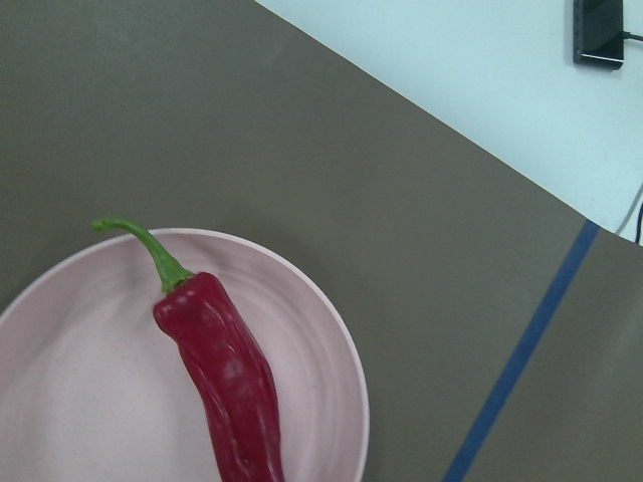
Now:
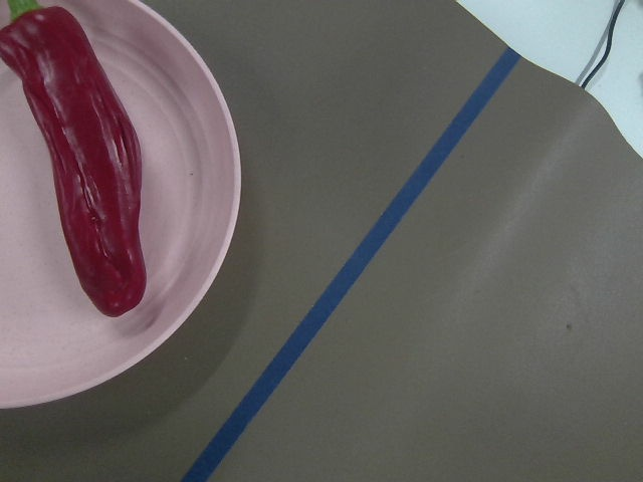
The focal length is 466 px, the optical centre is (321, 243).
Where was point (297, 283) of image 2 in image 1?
[409, 468]
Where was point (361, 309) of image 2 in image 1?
out of view
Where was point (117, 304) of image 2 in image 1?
out of view
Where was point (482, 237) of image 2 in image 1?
[576, 405]
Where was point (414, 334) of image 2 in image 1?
out of view
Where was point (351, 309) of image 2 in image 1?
out of view
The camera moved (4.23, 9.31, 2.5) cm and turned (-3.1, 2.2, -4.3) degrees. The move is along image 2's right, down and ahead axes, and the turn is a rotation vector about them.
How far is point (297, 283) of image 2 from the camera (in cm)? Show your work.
Match in image 1: (409, 468)
Lens distortion: small
Without the rotation = (409, 468) rotated by (3.1, -2.2, 4.3) degrees = (373, 442)
Parallax in y = 442 − 283 = 159 px
Pixels from centre = 442 − 243 = 199 px
Depth = (focal length × move down − pixels from centre × move ahead) ÷ parallax = (466 × 9.31 − 199 × 2.5) ÷ 159 = (4338.46 − 497.5) ÷ 159 = 3840.96 ÷ 159 = 24.2 cm
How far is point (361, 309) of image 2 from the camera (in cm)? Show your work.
Match in image 1: out of view, so can't triangulate
Estimated depth ≈ 24.5 cm
